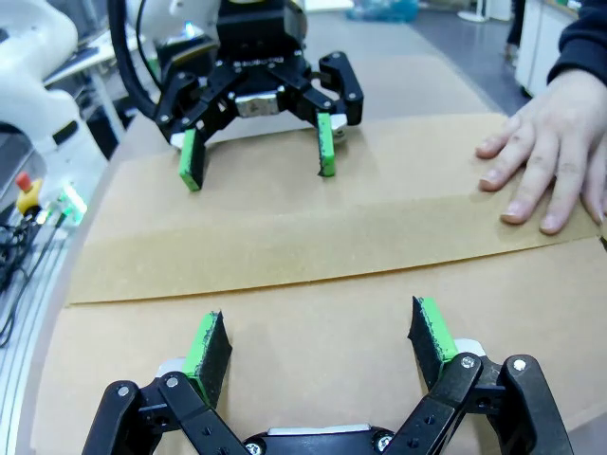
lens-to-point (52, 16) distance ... 17.1 inches.
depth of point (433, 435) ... 2.8 inches.
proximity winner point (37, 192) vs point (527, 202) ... Point (527, 202).
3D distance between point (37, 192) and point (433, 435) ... 34.4 inches.
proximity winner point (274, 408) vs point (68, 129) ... Point (274, 408).
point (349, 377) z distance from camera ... 6.0 inches.
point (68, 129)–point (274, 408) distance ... 24.1 inches.
